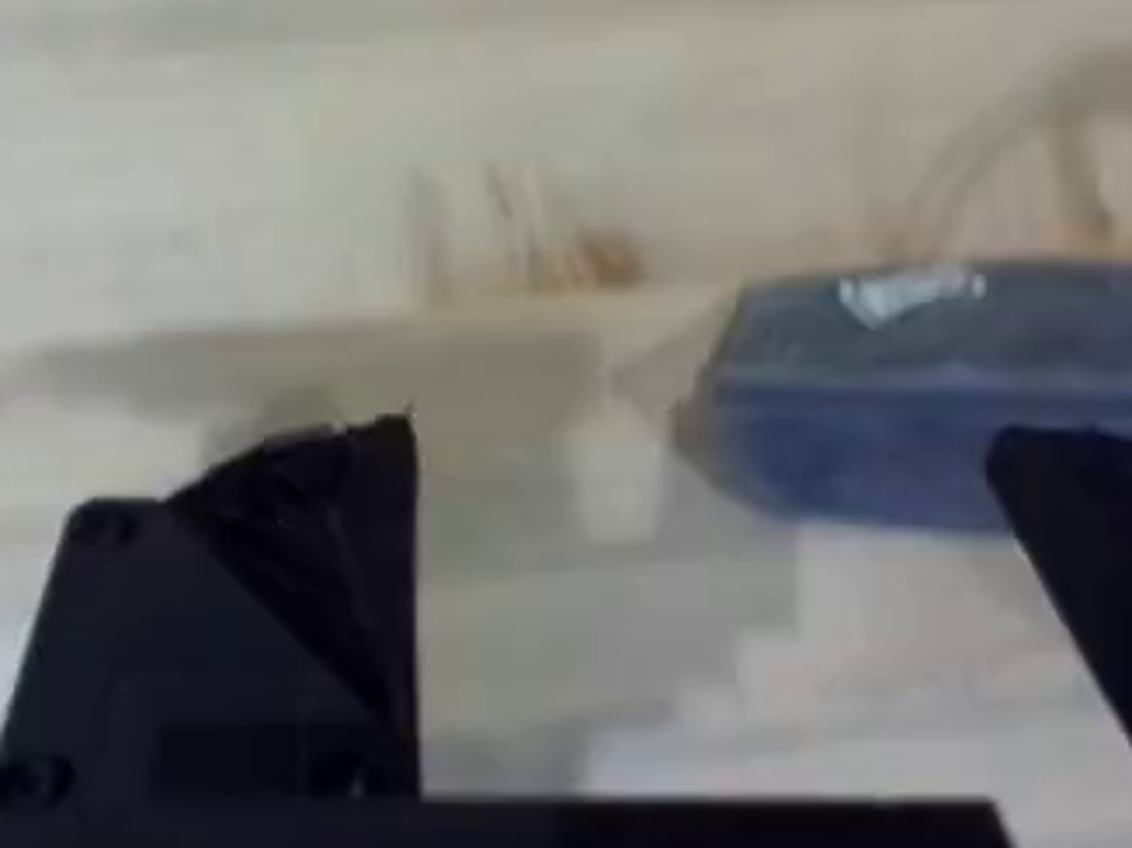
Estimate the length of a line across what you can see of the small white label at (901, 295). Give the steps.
True size ≈ 4.2 cm
Edge pixels: (844, 307), (984, 279)
Size in the image = √((984 - 844)² + (307 - 279)²) = 143 px
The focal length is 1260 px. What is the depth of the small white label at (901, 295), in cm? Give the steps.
Distance = focal length × true size / size in the image = 1260 × 4.2 / 143 = 37.0 cm
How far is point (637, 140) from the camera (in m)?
0.419
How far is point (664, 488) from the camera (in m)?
0.412
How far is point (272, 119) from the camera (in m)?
0.408
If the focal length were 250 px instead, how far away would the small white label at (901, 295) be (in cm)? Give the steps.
Distance = focal length × true size / size in the image = 250 × 4.2 / 143 = 7.3 cm
